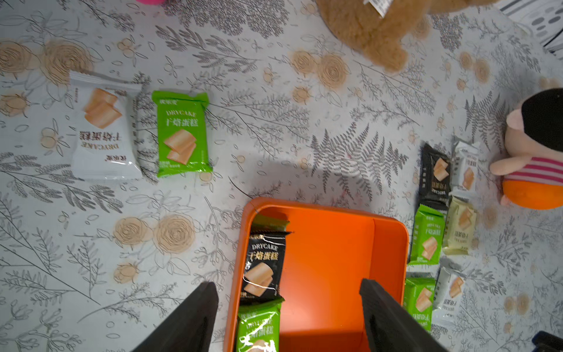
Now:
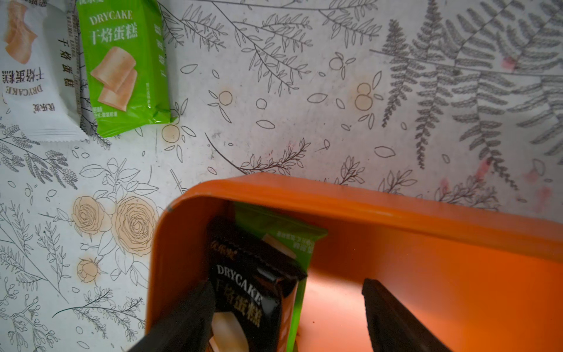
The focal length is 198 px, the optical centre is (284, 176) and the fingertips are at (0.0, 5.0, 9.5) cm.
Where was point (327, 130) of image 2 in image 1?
[290, 177]
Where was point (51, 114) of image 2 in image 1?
[121, 162]
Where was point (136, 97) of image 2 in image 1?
[194, 157]
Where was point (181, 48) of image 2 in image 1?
[215, 131]
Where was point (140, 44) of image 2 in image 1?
[199, 130]
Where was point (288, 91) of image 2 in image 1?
[273, 159]
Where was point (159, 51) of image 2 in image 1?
[206, 133]
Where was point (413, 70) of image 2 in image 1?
[321, 155]
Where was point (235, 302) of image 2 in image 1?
[263, 256]
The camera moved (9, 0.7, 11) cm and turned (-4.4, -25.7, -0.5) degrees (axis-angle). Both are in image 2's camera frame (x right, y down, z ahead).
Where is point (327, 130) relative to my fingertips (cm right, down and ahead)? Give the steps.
In image 1: (290, 177)
Lens distortion: small
Corrected for the turn = (290, 177) rotated by (4.4, 25.7, 0.5) degrees = (387, 161)
Parallax in x = 387 − 327 = 60 px
Pixels from centre = 387 − 284 = 103 px
Depth = (focal length × move right − pixels from centre × move ahead) ÷ parallax = (198 × 9 − 103 × 11) ÷ 60 = (1782 − 1133) ÷ 60 = 649 ÷ 60 = 10.8 cm
Right of the camera = (x − centre x) × depth ÷ focal length = (327 − 284) × 10.8 ÷ 198 = 2.3 cm
Down from the camera = (y − centre y) × depth ÷ focal length = (130 − 176) × 10.8 ÷ 198 = -2.5 cm
Offset = (right, down, depth) − fingertips = (2.3, -2.5, 10.8) − (0.0, 5.0, 9.5) = (2.3, -7.5, 1.3) cm
Would the fingertips close on that exact spot? no
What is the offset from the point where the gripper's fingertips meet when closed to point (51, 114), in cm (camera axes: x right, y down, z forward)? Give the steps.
In image 1: (121, 162)
Lens distortion: small
Corrected for the turn = (121, 162) rotated by (4.4, 25.7, 0.5) degrees = (235, 150)
Parallax in x = 235 − 51 = 184 px
Pixels from centre = 235 − 284 = -49 px
Depth = (focal length × move right − pixels from centre × move ahead) ÷ parallax = (198 × 9 − (-49) × 11) ÷ 184 = (1782 − (-539)) ÷ 184 = 2321 ÷ 184 = 12.6 cm
Right of the camera ≈ -14.9 cm
Down from the camera ≈ -3.8 cm
Offset = (right, down, depth) − fingertips = (-14.9, -3.8, 12.6) − (0.0, 5.0, 9.5) = (-14.9, -8.8, 3.1) cm
Would the fingertips close on that exact spot? no
